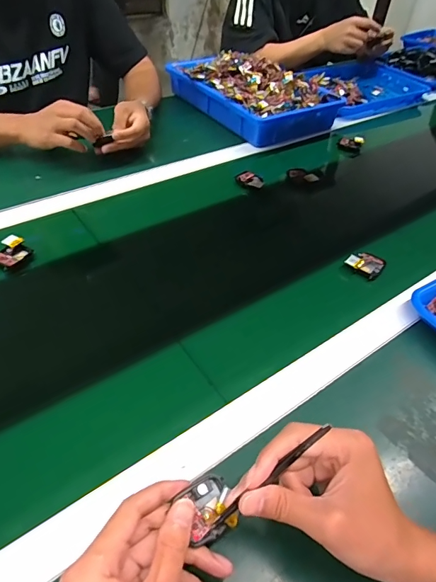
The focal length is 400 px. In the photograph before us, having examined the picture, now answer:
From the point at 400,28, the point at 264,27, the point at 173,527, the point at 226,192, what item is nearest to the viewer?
the point at 173,527

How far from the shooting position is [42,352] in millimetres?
893

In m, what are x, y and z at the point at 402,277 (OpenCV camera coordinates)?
(0.260, -0.019, 0.561)

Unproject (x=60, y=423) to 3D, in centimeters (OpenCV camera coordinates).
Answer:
(-23.7, 19.8, 59.7)

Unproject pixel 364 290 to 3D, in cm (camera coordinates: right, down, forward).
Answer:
(20.0, 0.0, 54.1)

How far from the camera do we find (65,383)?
903mm

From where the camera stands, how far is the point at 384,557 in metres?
0.254

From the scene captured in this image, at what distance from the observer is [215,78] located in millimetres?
845

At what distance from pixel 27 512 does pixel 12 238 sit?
0.370 metres

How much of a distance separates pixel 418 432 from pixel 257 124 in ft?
1.929

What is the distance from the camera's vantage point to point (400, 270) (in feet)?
1.873

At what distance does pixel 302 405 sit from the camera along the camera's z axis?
0.403 meters

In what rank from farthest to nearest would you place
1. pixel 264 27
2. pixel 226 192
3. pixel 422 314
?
pixel 264 27 → pixel 226 192 → pixel 422 314

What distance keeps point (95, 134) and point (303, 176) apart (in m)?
0.367

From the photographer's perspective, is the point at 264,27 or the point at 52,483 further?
the point at 264,27

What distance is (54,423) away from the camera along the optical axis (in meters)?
0.592

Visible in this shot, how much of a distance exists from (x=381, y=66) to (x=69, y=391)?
1245 millimetres

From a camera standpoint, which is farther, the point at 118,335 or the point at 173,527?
the point at 118,335

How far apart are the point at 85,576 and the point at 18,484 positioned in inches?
14.71

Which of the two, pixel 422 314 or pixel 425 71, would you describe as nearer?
pixel 422 314

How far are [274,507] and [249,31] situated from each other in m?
1.208

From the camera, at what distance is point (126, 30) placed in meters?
0.877

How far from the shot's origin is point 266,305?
1.958 feet
